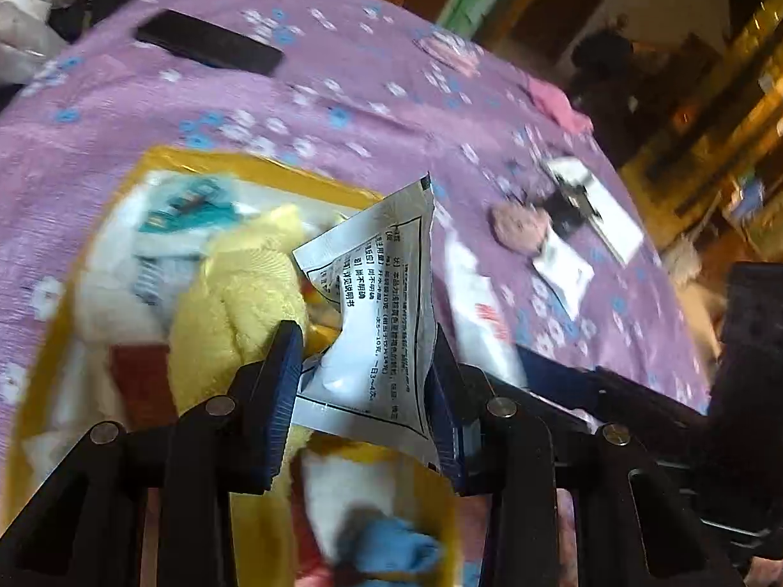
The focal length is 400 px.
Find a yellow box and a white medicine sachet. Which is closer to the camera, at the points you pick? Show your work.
Yellow box: at (57, 352), depth ≈ 14.8 cm
White medicine sachet: at (376, 309), depth ≈ 11.1 cm
Compare the depths: 11.1 < 14.8
Answer: white medicine sachet
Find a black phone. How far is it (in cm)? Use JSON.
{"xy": [210, 44], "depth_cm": 35.0}
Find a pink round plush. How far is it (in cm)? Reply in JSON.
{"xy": [520, 226], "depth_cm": 35.2}
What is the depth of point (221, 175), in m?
0.23
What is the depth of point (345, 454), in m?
0.18
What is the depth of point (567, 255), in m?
0.38
